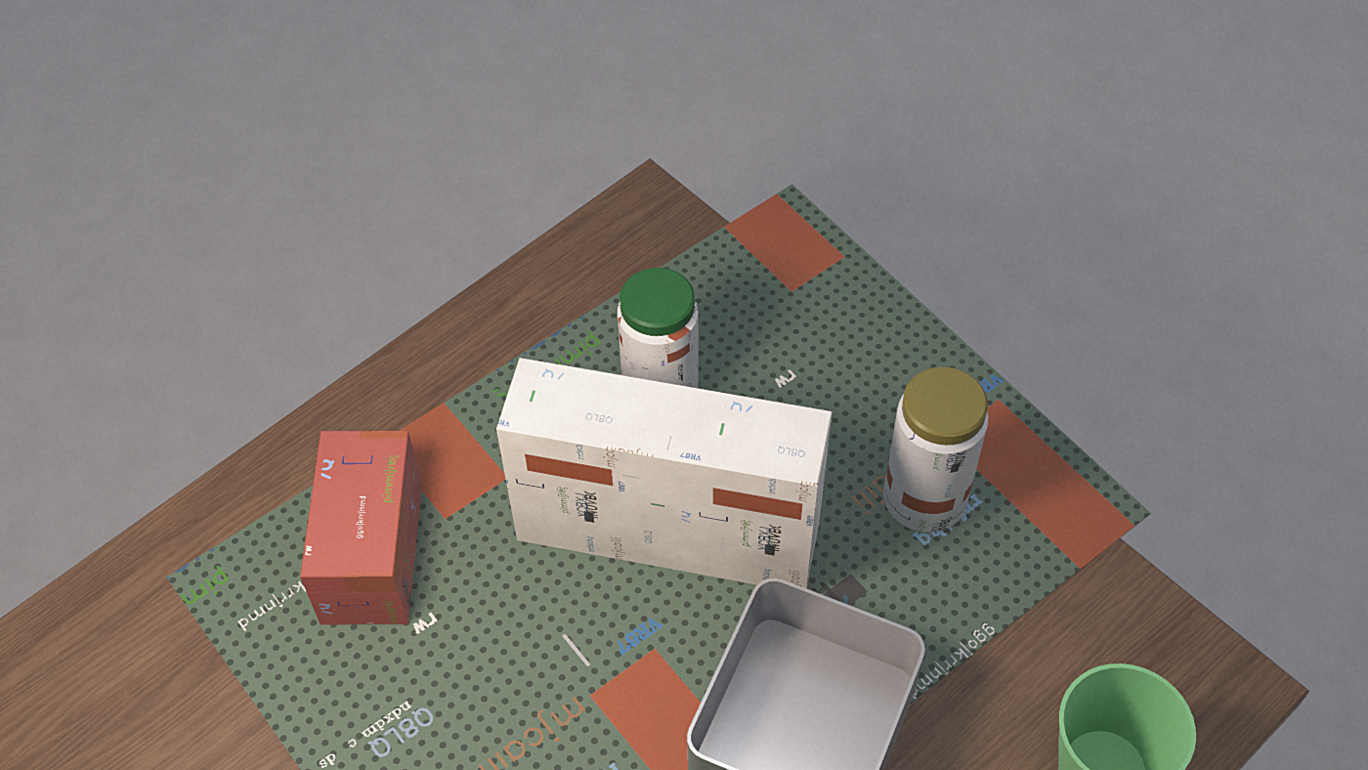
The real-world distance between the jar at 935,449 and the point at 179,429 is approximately 1.41 meters.
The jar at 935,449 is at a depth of 1.20 meters.
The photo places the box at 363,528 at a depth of 1.22 meters.
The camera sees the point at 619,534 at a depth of 1.26 meters.
